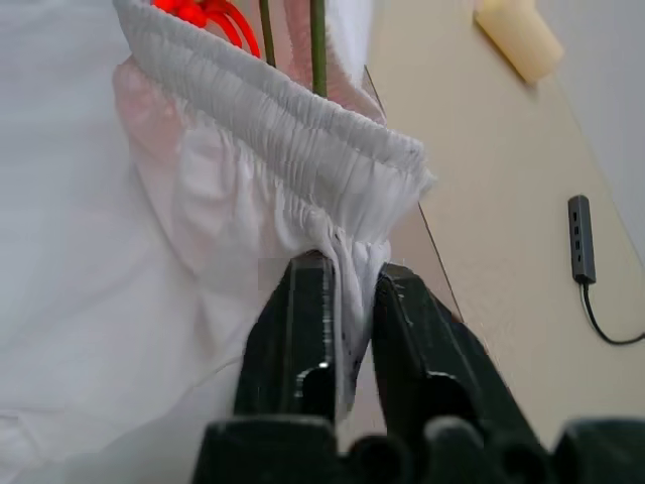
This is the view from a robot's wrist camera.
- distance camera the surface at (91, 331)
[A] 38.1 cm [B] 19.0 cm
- [B]
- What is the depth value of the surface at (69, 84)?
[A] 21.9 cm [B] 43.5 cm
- [A]
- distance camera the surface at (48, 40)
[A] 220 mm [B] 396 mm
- [A]
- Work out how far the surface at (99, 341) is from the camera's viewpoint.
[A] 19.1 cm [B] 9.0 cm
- [A]
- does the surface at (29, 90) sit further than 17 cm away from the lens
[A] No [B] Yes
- [B]
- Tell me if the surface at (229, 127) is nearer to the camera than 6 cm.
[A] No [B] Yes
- [A]
